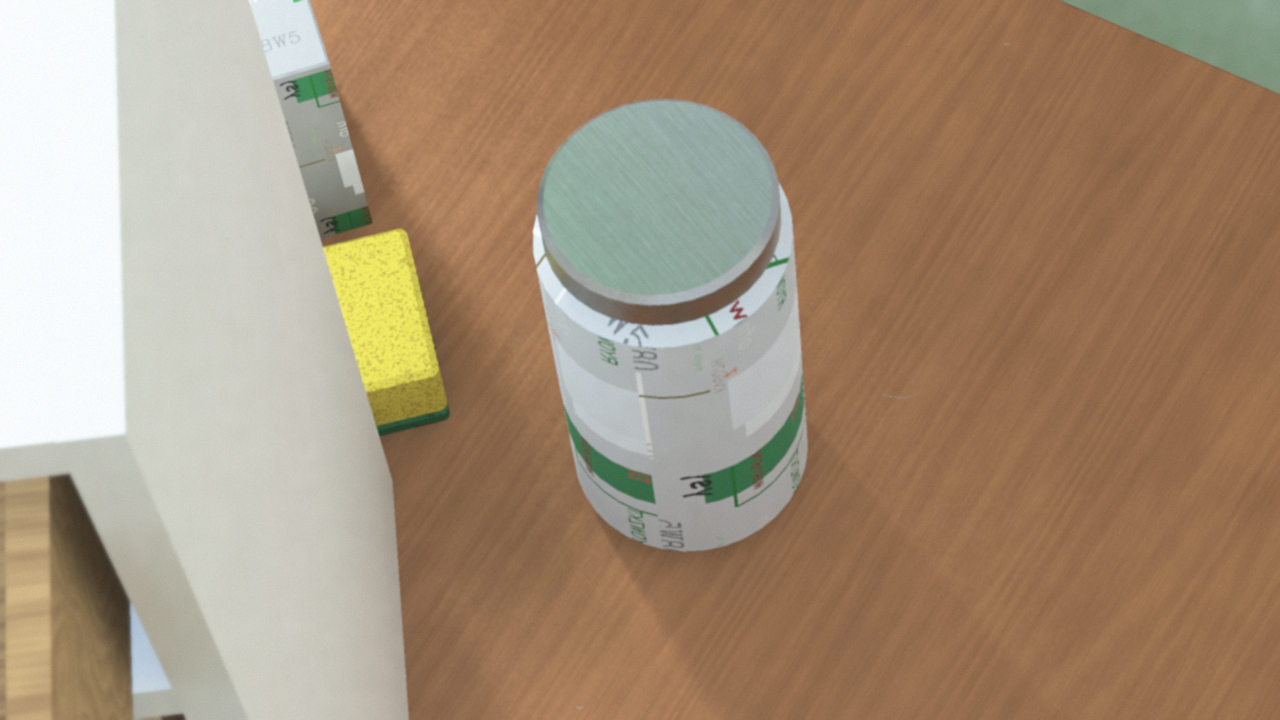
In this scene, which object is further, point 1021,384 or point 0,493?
point 1021,384

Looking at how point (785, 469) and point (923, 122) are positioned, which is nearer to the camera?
point (785, 469)

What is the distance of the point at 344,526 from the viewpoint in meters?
0.921

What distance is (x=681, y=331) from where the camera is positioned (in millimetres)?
937

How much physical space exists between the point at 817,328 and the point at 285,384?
29.7 centimetres

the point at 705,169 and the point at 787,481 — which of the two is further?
the point at 787,481

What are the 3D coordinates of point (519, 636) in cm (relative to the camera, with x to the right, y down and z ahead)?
(-3.7, 8.4, 104.3)

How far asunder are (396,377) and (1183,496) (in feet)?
0.800

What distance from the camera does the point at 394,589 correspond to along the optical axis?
1.037 m

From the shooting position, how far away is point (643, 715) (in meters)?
1.027

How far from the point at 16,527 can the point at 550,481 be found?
45.7cm

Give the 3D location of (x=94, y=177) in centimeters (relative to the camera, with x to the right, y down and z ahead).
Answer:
(-9.8, -3.3, 61.9)

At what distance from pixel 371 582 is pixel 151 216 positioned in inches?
13.16

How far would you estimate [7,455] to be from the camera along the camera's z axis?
0.596 m

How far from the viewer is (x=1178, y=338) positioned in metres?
1.077

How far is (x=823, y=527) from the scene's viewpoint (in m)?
1.054

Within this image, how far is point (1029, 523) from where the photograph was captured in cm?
104.9
